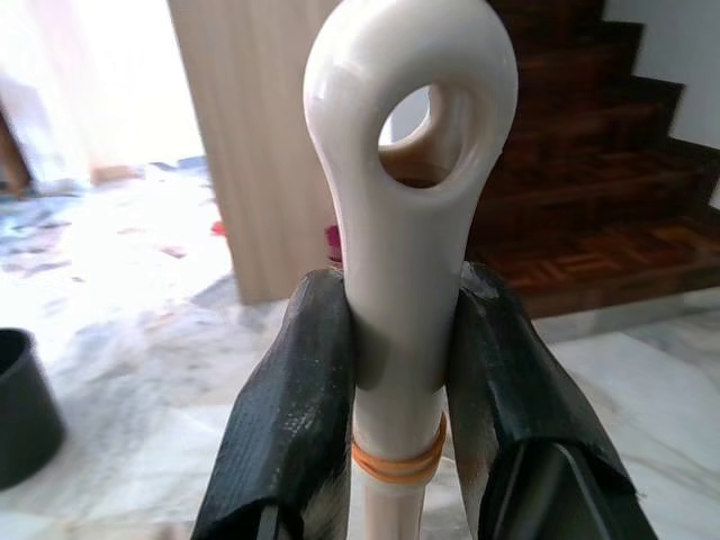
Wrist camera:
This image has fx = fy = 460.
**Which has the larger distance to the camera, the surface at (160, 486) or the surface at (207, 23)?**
The surface at (207, 23)

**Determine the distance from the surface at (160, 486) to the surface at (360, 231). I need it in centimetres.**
110.6 cm

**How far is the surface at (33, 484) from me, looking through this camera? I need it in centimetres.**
100.3 cm

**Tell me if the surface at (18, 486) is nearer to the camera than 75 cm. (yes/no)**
No

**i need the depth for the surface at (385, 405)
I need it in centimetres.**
8.9 cm

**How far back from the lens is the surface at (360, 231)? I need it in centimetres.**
7.0 cm

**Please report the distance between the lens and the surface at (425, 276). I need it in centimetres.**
7.3 cm

